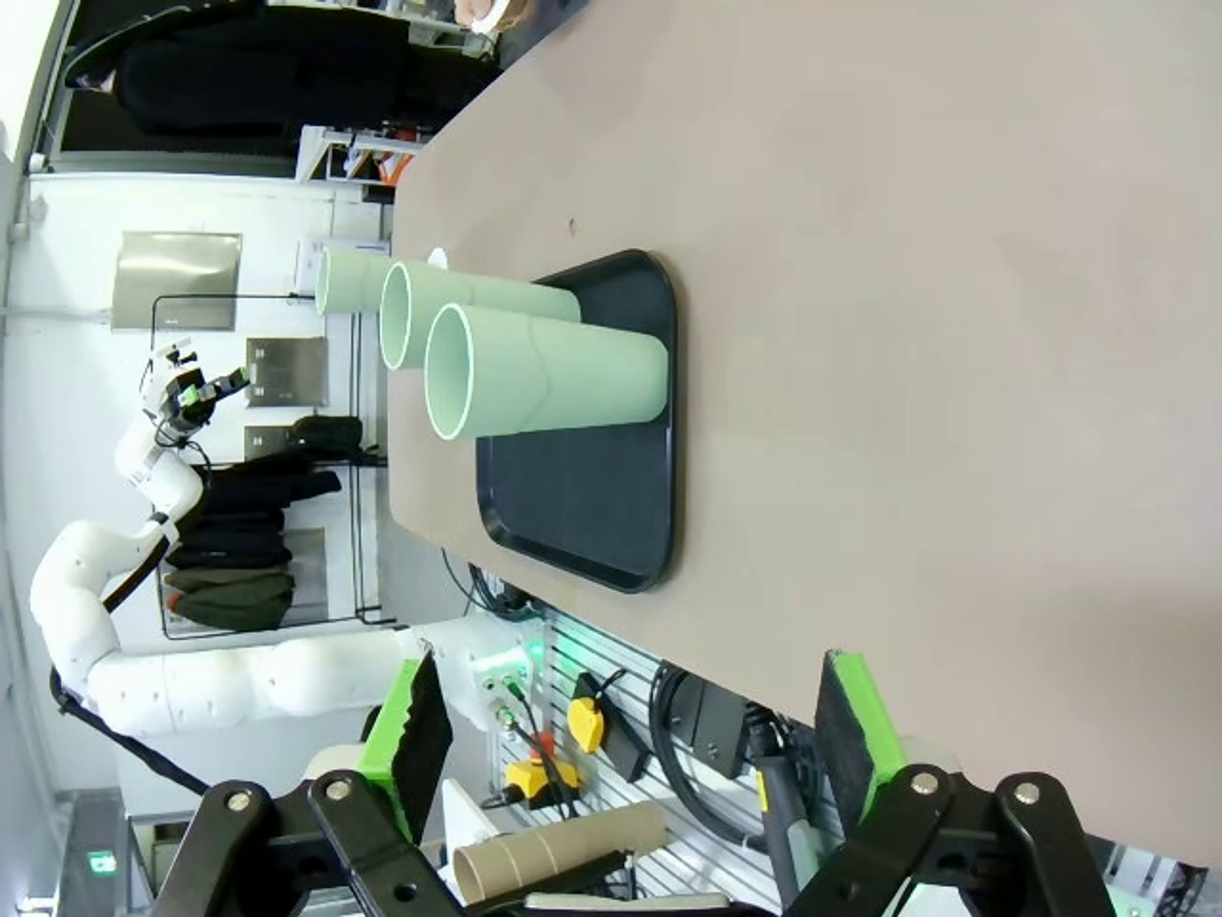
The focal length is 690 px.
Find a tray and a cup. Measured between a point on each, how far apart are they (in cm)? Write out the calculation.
Tray: at (579, 501), depth: about 61.1 cm
Cup: at (506, 373), depth: about 40.8 cm
Offset in the image plane: about 8.9 cm
Depth offset = 61.1 - 40.8 = 20.3 cm
Total distance = sqrt(offset in the image plane^2 + depth offset^2) = sqrt(8.9^2 + 20.3^2) = 22.2 cm
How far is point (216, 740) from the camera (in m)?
3.638
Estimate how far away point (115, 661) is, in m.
0.722
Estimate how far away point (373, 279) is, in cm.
81.2
